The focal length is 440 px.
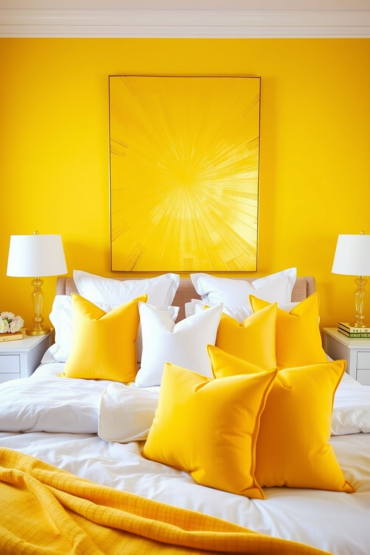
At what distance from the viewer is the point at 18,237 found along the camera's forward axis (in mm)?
2912

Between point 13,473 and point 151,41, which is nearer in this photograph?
point 13,473

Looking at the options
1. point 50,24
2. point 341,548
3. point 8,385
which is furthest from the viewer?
point 50,24

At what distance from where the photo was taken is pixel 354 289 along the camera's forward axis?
339 cm

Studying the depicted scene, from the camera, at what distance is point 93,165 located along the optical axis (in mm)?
3295

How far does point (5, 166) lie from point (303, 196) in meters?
2.26

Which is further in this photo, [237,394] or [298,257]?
[298,257]

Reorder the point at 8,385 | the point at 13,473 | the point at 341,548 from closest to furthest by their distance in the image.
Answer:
the point at 341,548
the point at 13,473
the point at 8,385

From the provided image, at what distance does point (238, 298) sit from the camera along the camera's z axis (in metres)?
2.84

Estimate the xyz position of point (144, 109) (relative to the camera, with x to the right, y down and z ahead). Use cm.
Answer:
(-30, -124, 323)

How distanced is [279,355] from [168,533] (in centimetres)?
148

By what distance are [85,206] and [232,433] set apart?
2.39 meters

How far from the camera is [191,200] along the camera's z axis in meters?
3.31

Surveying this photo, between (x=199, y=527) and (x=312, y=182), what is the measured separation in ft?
9.03

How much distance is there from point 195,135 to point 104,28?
1005mm

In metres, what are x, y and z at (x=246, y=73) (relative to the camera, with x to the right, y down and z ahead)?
(0.46, -1.51, 3.24)

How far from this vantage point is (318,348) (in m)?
2.51

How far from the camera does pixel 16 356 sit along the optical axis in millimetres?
2799

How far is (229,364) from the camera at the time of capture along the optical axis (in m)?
1.57

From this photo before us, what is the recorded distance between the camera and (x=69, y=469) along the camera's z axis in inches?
56.9

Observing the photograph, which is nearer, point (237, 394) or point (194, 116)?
point (237, 394)

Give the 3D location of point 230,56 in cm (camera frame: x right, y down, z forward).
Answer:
(34, -163, 323)

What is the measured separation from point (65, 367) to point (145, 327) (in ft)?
1.73
